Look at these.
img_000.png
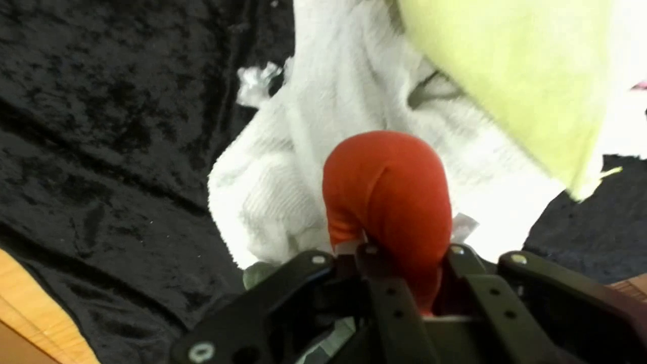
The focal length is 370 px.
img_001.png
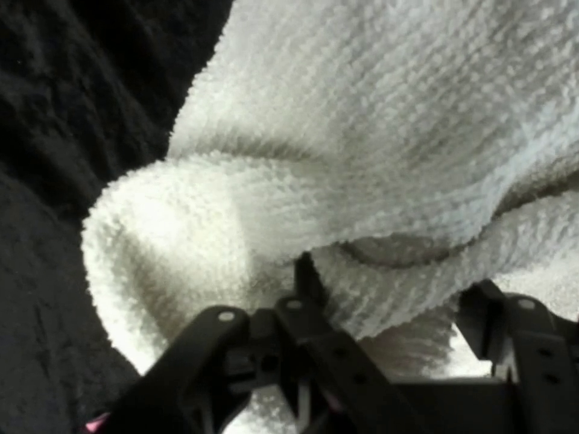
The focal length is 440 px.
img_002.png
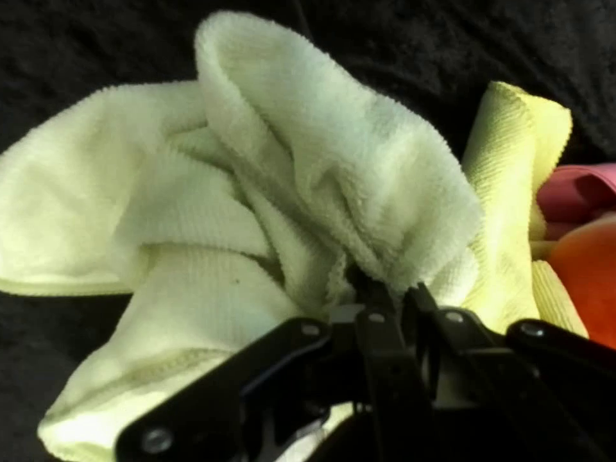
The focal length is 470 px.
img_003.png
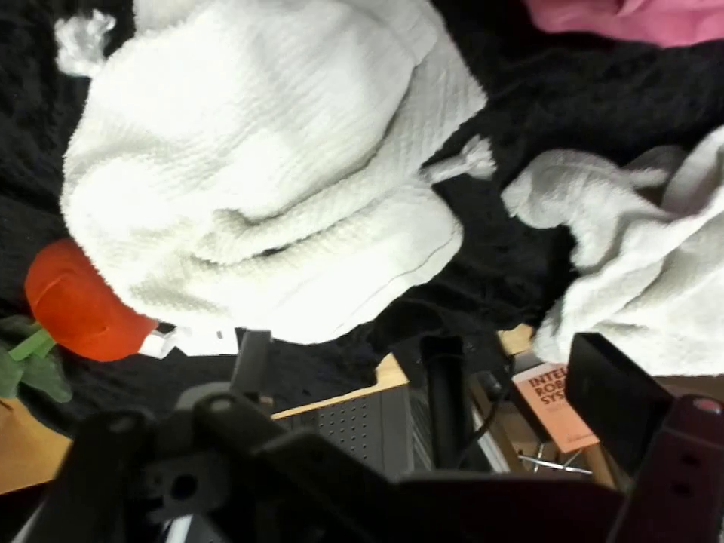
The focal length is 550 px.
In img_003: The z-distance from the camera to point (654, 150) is 32.0 cm.
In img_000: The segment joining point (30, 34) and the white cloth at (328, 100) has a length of 20.8 cm.
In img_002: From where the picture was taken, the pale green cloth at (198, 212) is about 15.5 cm away.
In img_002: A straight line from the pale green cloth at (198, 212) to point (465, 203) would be 8.5 cm long.
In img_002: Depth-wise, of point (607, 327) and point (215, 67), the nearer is point (215, 67).
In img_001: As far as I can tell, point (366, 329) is 12.4 cm from the camera.
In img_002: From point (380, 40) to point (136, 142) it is 11.6 cm.
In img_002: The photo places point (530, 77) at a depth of 24.1 cm.
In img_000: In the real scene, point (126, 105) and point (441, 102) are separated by 22.1 cm, point to point.
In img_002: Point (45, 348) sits 22.1 cm from the camera.
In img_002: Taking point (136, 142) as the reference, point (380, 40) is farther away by 4.5 cm.
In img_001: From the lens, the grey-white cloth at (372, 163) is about 12.0 cm away.
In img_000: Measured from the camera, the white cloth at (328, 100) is 22.5 cm away.
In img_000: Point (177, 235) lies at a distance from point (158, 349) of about 13.4 cm.
